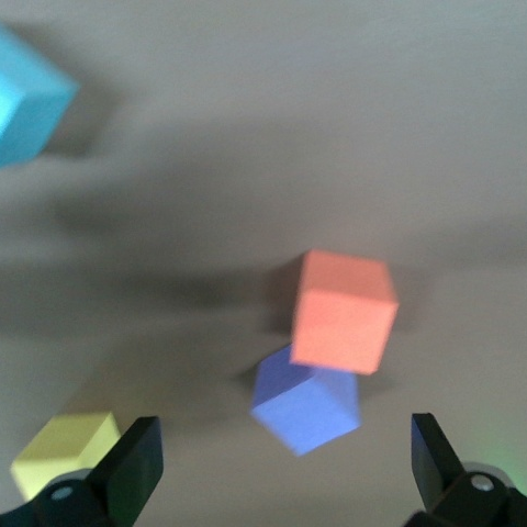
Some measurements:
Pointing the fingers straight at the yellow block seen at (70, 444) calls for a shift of twenty centimetres to the left and twelve centimetres down.
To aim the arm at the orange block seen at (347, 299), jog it three centimetres to the right and three centimetres up.
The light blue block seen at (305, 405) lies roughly sixteen centimetres from the fingertips.
